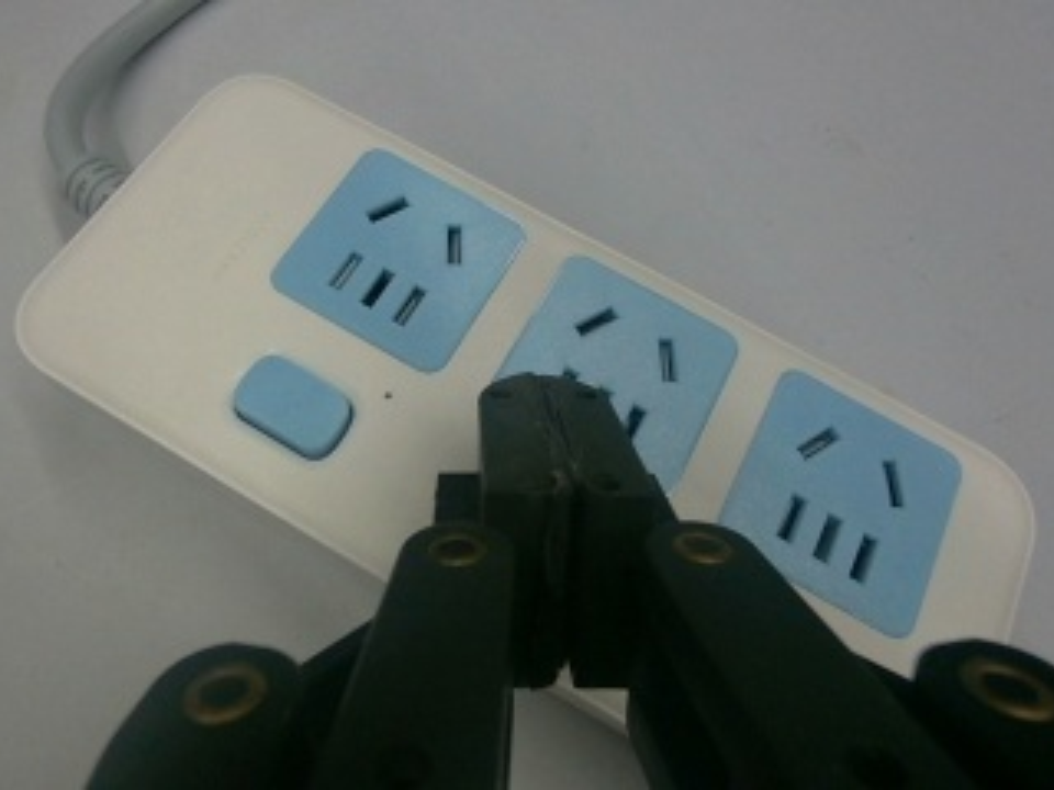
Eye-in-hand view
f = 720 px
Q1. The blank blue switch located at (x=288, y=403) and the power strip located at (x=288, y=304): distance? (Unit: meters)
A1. Around 0.018m.

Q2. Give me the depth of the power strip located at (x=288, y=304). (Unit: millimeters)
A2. Around 120mm.

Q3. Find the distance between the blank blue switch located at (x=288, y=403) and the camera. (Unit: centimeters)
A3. Around 11.3cm.

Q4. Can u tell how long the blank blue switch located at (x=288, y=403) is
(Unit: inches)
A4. Around 0.7in.

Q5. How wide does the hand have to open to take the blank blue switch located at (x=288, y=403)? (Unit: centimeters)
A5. Around 1.1cm.

